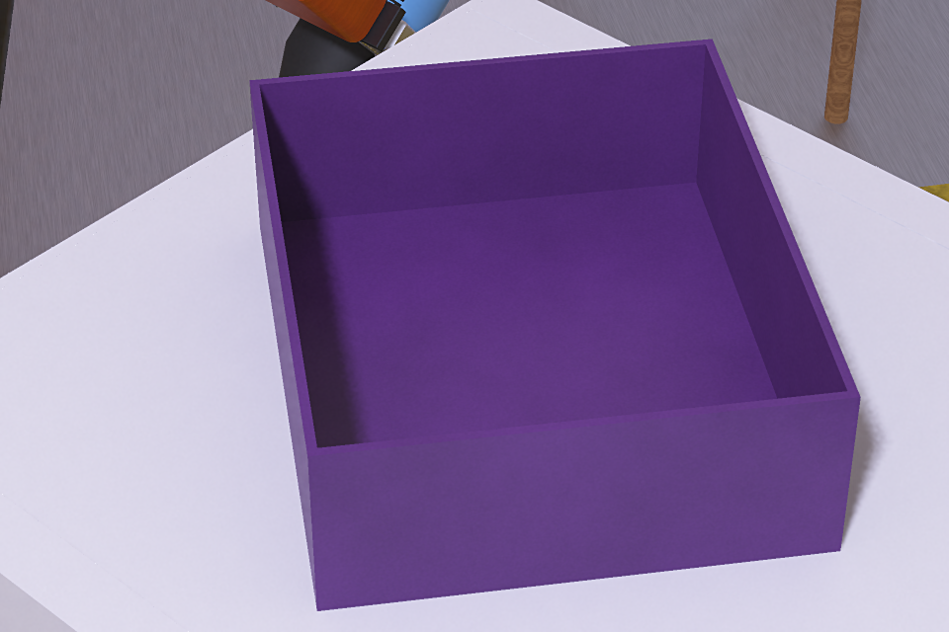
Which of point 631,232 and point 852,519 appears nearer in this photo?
point 852,519

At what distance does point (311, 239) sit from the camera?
708 millimetres

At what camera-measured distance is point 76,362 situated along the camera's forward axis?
0.672 meters

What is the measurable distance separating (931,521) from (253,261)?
0.674ft

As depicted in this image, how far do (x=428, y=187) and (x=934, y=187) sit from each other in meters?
0.835

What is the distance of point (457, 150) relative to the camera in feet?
2.321

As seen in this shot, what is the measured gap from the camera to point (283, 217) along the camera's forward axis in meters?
0.713

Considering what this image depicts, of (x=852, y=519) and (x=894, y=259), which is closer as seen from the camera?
(x=852, y=519)

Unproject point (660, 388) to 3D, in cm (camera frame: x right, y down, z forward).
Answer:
(4.9, 1.9, 65.9)

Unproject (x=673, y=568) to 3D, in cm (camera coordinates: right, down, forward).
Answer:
(4.9, 6.2, 61.1)

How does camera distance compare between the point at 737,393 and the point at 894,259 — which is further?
the point at 894,259

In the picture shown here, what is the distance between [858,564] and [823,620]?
0.071 ft

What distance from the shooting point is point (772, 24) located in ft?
10.109

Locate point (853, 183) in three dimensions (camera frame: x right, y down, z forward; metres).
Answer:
(0.111, -0.039, 0.732)

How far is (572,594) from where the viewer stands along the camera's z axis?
60.5 centimetres

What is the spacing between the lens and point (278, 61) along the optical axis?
3020mm

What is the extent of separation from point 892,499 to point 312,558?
0.149m

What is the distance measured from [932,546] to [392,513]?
5.40 inches

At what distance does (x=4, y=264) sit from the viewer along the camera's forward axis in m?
2.719

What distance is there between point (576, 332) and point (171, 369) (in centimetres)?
11.0

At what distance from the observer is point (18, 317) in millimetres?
686
